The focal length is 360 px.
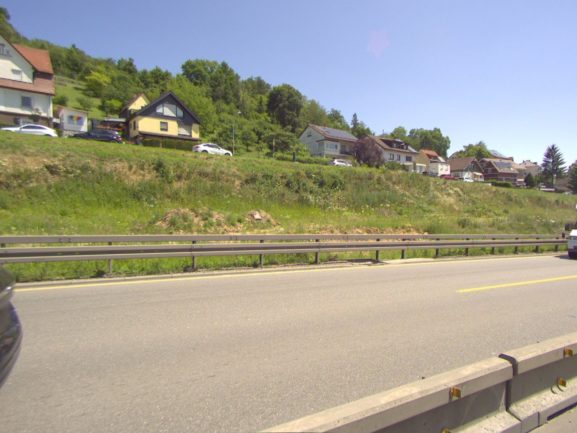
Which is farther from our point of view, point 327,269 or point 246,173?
point 246,173

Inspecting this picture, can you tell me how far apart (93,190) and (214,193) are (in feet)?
26.6

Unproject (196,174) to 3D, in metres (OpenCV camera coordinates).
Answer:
(-7.86, -3.48, 30.44)

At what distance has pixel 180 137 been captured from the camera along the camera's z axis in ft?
179

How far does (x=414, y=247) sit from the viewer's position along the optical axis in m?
14.6

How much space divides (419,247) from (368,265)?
4.86m

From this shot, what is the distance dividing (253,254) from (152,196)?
1557 cm

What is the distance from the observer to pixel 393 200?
37.2 meters

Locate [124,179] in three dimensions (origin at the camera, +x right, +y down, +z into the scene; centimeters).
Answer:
(-1218, -262, 2663)

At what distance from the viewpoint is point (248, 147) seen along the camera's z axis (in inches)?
2998

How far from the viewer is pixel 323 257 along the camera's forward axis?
11.8m

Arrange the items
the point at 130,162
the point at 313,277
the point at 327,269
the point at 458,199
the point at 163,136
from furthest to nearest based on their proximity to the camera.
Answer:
the point at 163,136
the point at 458,199
the point at 130,162
the point at 327,269
the point at 313,277

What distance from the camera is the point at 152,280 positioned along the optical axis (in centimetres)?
779

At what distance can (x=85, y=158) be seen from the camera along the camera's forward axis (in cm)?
2711

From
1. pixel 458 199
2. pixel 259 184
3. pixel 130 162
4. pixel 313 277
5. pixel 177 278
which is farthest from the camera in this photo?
pixel 458 199

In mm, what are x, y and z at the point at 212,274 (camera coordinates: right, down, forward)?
(-1844, 1352, 8631)

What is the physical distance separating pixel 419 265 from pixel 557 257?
26.9 ft

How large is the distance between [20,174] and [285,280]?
22.3 metres

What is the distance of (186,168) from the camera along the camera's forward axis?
2985 centimetres

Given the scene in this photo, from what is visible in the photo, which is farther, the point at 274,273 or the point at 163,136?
the point at 163,136

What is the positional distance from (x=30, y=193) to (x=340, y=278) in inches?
835

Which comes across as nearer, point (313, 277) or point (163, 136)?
point (313, 277)

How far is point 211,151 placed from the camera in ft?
134
